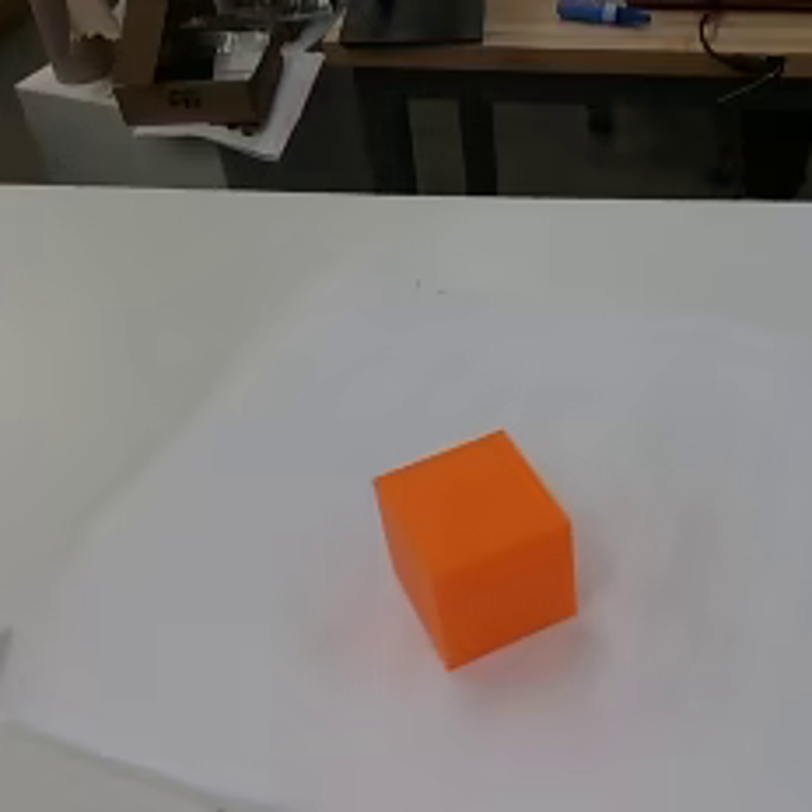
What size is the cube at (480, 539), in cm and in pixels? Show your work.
Real size ≈ 5.5 cm
Endpoints: (442, 452), (523, 638)
Apparent size = √((523 − 442)² + (638 − 452)²) = 203 px
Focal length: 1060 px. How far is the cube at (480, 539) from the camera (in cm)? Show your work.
Depth = focal length × real size ÷ apparent size = 1060 × 5.5 ÷ 203 = 28.7 cm
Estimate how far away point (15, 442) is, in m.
0.61
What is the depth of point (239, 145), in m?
1.56
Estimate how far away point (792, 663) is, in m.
0.28
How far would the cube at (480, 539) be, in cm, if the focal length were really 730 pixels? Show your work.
Depth = focal length × real size ÷ apparent size = 730 × 5.5 ÷ 203 = 19.8 cm
